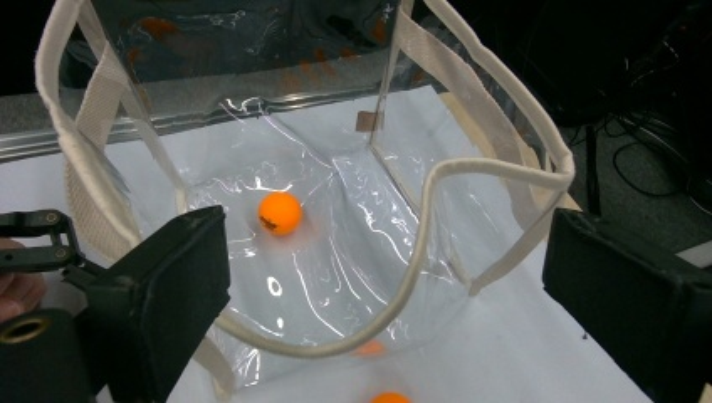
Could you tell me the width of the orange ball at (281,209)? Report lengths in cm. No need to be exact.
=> The orange ball at (281,209) is approximately 4 cm in width.
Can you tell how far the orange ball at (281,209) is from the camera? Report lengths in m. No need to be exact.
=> The orange ball at (281,209) has a depth from the camera of 0.34 m.
